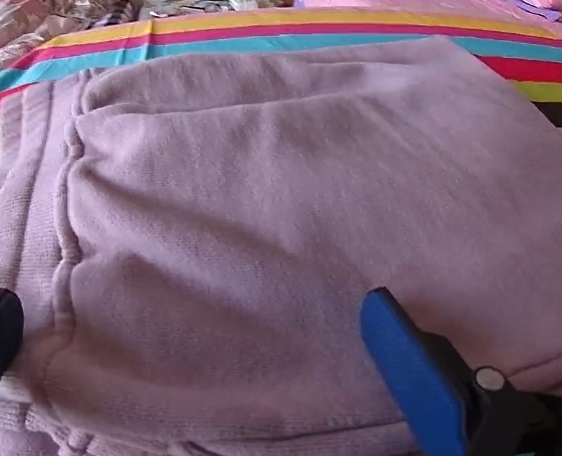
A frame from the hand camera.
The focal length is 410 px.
Depth of the spot at (62,236) from the viewer? Answer in a sentence.
Answer:
Along the camera's viewing axis, the spot at (62,236) is 12 cm out.
Answer this for the image: the spot at (83,141) closer to the camera than the spot at (466,358)?
Answer:
nope
whats closer to the camera the spot at (99,193) or the spot at (291,78)
Answer in a sentence.
Answer:
Measured from the camera, the closer of the spot at (99,193) and the spot at (291,78) is the spot at (99,193).
Find the depth of the spot at (456,102). Answer in a sentence.
Answer:
Seen from the camera, the spot at (456,102) lies at a depth of 21 cm.
So how far away from us is the spot at (183,437) in this picture? Answer in a sentence.
Answer:
The spot at (183,437) sits 8 cm from the camera.
How far from the spot at (466,358) is the spot at (183,437)? Answer in a sentence.
Answer:
The spot at (183,437) and the spot at (466,358) sit about 8 cm from each other.
